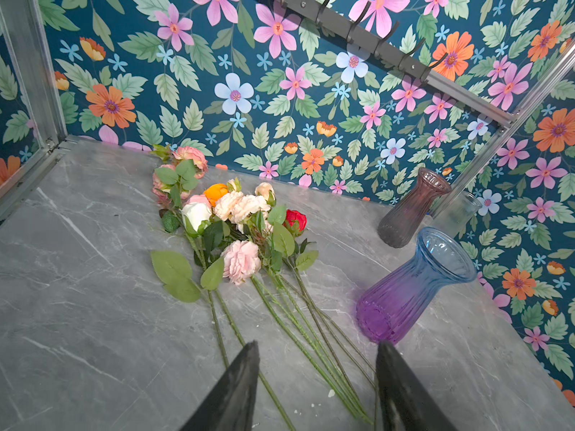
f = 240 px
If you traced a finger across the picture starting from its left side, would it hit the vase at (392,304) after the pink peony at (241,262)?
Yes.
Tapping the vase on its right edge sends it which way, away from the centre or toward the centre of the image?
Toward the centre.
